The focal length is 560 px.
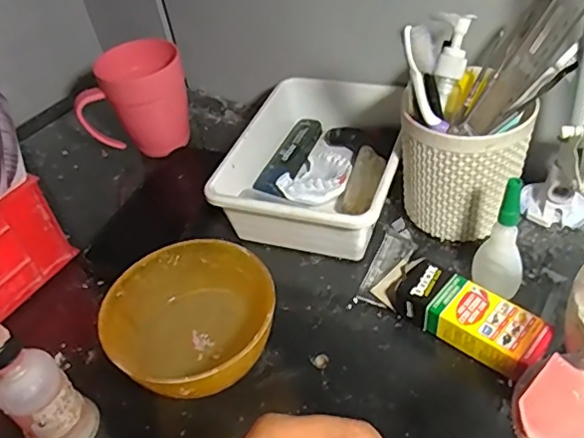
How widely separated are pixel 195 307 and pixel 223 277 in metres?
0.03

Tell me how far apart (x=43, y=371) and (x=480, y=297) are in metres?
0.28

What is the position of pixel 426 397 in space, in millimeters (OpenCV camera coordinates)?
(89, 118, 368)

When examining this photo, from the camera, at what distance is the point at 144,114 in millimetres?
547

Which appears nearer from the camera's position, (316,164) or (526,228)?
(526,228)

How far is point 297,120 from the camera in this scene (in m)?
0.57

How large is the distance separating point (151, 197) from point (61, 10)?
307 mm

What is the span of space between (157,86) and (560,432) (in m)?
0.44

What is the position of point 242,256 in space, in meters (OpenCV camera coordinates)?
(-0.035, 0.026, 0.397)

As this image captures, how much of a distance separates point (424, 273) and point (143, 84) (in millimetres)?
313

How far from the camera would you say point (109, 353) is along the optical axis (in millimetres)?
349

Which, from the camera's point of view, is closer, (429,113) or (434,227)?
(429,113)

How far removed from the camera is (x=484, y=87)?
16.36 inches

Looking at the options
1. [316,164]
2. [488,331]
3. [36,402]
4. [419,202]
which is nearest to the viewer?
[36,402]

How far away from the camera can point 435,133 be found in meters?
0.39

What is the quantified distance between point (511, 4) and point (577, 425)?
1.071 ft

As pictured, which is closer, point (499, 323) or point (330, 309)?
point (499, 323)

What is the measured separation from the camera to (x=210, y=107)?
655 millimetres

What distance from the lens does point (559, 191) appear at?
17.36 inches

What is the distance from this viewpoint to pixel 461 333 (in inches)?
14.76

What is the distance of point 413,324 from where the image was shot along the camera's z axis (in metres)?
0.41

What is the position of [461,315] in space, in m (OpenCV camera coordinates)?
(0.114, 0.065, 0.377)

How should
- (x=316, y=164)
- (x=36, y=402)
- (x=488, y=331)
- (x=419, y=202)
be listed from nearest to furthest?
1. (x=36, y=402)
2. (x=488, y=331)
3. (x=419, y=202)
4. (x=316, y=164)
